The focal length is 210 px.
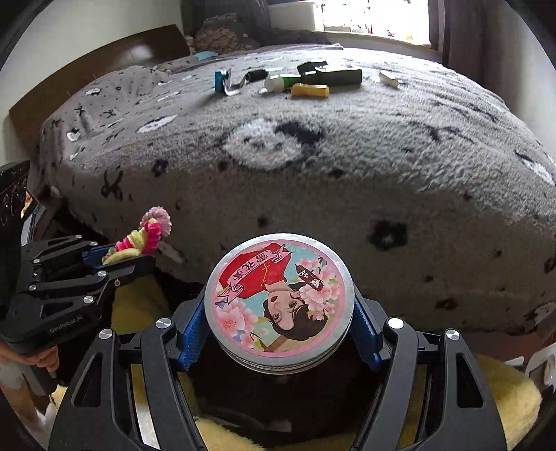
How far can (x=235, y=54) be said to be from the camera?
117.4cm

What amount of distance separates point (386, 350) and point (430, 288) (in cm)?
13.3

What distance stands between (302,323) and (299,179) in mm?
112

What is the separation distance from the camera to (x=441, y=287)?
14.6cm

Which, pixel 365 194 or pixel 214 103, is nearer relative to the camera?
pixel 365 194

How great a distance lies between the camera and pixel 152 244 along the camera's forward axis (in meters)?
0.15

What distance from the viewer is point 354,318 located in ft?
0.28

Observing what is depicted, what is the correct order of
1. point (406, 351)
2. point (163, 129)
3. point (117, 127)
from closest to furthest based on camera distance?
point (406, 351) < point (163, 129) < point (117, 127)

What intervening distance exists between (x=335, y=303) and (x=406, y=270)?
10.8 centimetres

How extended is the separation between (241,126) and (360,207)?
0.15m

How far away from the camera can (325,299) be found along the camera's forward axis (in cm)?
8.3

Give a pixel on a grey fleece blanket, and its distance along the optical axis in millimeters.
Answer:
(382, 167), 144 millimeters

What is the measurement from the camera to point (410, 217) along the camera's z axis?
0.14m

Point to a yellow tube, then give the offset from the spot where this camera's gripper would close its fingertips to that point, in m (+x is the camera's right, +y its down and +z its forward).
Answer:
(310,90), offset (0.046, -0.231, 0.125)

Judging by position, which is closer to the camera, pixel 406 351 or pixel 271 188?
pixel 406 351

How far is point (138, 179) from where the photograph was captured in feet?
0.75

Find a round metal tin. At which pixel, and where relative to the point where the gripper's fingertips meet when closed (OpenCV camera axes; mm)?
(280, 302), offset (0, -6, -46)

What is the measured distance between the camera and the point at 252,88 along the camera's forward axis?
1.077 ft

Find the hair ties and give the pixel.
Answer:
[146,236]

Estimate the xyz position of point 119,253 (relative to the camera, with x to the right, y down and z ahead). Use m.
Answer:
(-0.121, 0.019, 0.132)

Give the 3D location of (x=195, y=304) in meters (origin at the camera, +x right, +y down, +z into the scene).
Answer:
(-0.038, 0.035, 0.089)
